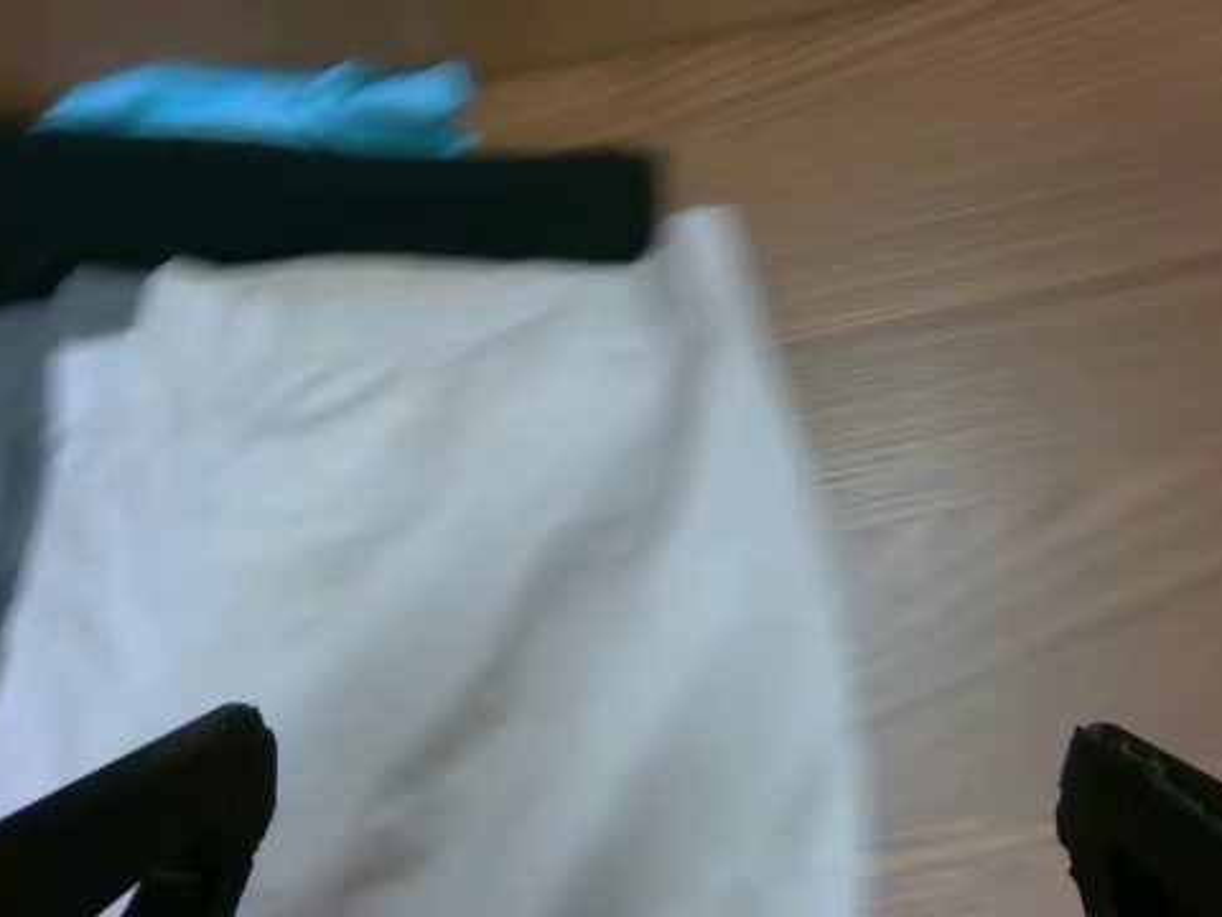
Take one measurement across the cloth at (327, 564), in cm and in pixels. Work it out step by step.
True size: about 28.9 cm
Edges: (31, 564), (831, 564)
Size in the image = 831 - 31 = 800 px
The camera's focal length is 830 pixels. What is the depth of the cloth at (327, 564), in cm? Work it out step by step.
Distance = focal length * true size / size in the image = 830 * 28.9 / 800 = 30.0 cm
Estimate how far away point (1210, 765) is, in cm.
33.3
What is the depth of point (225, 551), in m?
0.298
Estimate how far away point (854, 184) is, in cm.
39.4
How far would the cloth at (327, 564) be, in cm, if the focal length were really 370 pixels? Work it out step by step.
Distance = focal length * true size / size in the image = 370 * 28.9 / 800 = 13.4 cm
